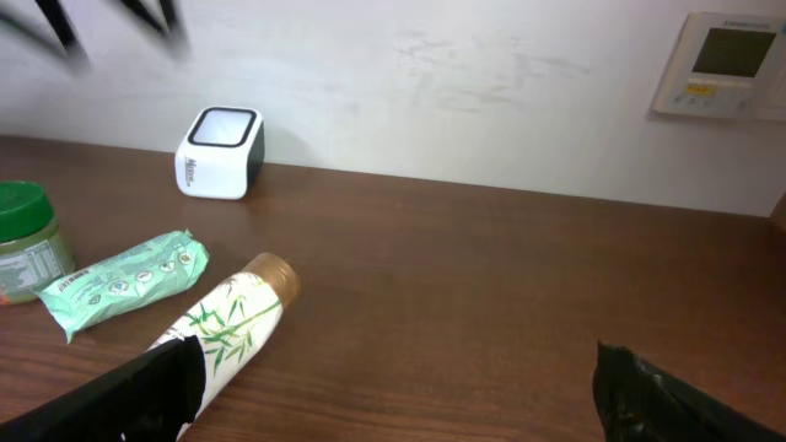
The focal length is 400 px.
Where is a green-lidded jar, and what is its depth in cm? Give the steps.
Pixel: (37, 262)
Endpoints: (37, 184), (37, 287)
Size in the image = 287 − 184 = 103 px
Physical size ≈ 8.6 cm
Depth = focal length × physical size / size in the image = 400 × 8.6 / 103 = 33.4 cm
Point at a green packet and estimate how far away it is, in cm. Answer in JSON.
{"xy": [156, 269], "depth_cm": 33.3}
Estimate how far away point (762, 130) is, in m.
0.57
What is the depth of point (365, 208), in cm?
53.5
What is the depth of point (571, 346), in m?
0.34
